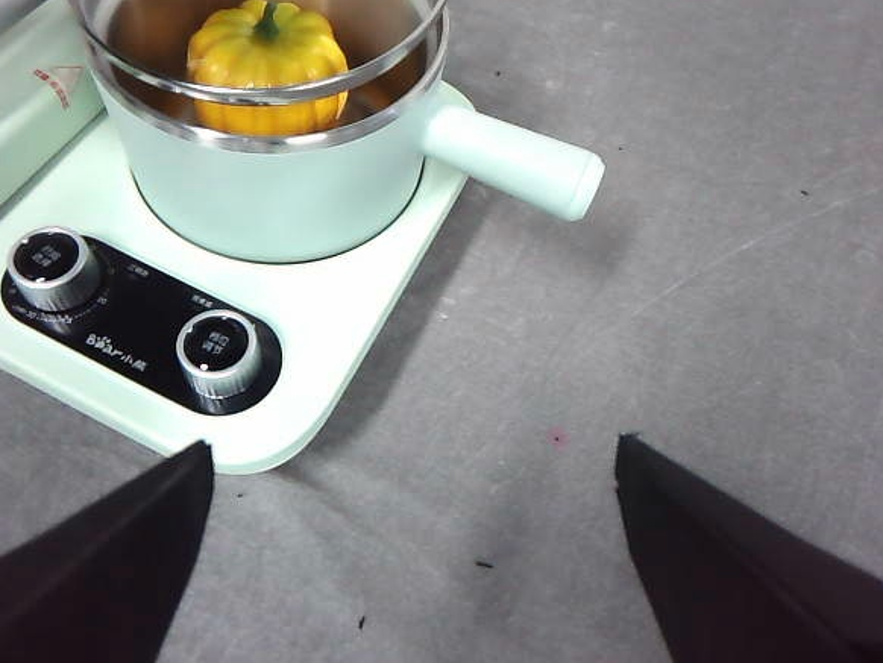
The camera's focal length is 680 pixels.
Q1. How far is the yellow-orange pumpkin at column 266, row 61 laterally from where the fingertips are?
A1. 71 mm left

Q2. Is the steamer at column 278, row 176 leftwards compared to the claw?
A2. Yep

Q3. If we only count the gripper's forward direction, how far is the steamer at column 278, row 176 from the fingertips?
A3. 172 mm

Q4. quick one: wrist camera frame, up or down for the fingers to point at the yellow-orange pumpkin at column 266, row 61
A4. Up

